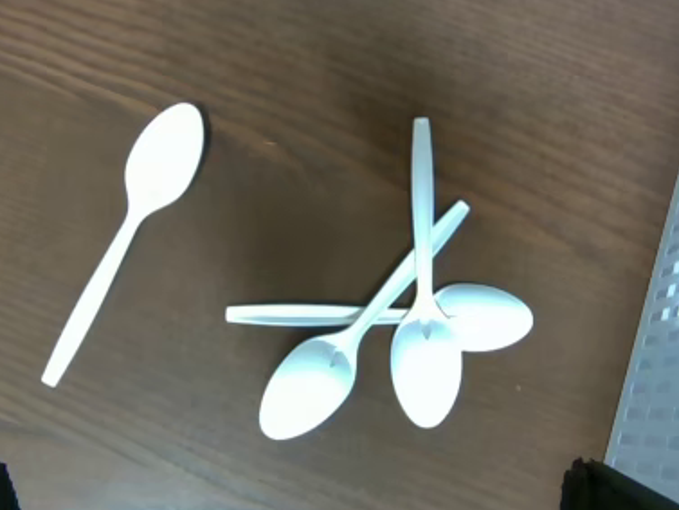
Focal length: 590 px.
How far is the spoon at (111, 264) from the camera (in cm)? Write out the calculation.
True size ≈ 17.1 cm
Edges: (50, 387), (191, 105)
Size in pixels = √((191 − 50)² + (387 − 105)²) = 315 px
Distance = focal length × true size / size in pixels = 590 × 17.1 / 315 = 32.0 cm
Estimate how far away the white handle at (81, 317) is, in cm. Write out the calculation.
True size ≈ 10.2 cm
Edges: (48, 384), (133, 214)
Size in pixels = √((133 − 48)² + (384 − 214)²) = 190 px
Distance = focal length × true size / size in pixels = 590 × 10.2 / 190 = 31.7 cm
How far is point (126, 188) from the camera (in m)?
0.33
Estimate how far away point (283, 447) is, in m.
0.31
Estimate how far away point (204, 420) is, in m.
0.31
